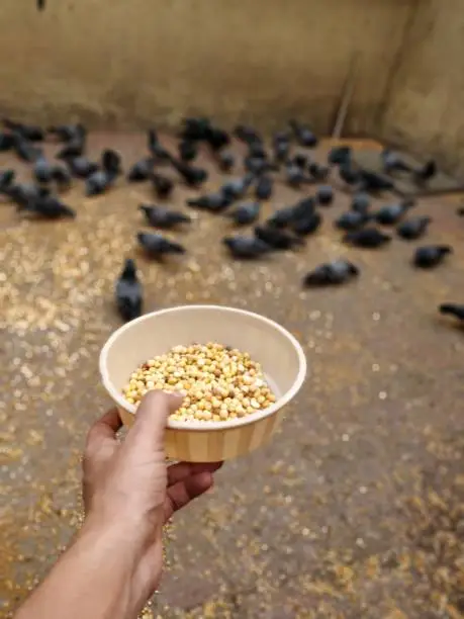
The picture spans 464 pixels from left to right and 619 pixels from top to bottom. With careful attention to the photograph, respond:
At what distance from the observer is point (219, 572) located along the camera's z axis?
157 centimetres

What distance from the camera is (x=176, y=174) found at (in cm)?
397

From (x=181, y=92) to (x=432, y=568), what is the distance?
3807 millimetres

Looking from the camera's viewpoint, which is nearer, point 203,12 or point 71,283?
point 71,283

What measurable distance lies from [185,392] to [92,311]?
134cm

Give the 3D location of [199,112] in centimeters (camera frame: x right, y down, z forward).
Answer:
(-24, -146, 471)

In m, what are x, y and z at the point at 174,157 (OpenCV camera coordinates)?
(-0.38, -1.01, 4.21)

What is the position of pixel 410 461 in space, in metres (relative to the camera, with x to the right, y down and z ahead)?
(0.55, 0.47, 1.96)

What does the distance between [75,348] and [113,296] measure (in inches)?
15.7

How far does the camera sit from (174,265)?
295 centimetres

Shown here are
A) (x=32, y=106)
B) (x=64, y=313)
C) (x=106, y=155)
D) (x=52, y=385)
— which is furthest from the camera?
(x=32, y=106)

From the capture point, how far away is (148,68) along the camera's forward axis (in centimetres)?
443

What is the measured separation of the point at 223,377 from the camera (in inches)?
53.6

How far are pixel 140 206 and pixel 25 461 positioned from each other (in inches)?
69.8

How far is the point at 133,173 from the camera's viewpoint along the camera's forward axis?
3.70m

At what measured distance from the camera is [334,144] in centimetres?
499

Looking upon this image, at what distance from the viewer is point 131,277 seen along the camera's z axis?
2.54 meters

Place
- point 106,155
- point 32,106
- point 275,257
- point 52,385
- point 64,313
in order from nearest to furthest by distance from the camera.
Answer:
point 52,385 < point 64,313 < point 275,257 < point 106,155 < point 32,106

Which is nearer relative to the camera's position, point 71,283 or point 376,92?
point 71,283

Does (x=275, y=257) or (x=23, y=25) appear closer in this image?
(x=275, y=257)

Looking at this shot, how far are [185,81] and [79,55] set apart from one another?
0.76m

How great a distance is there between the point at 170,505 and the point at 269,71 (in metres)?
4.05

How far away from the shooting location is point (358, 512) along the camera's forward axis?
1.77 meters
